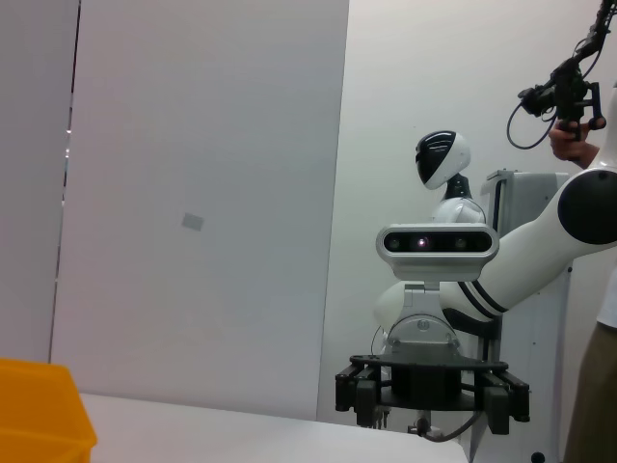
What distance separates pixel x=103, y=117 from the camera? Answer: That's 877 mm.
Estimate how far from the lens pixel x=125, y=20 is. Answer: Roughly 876 mm.
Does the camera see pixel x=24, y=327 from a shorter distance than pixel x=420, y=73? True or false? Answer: True
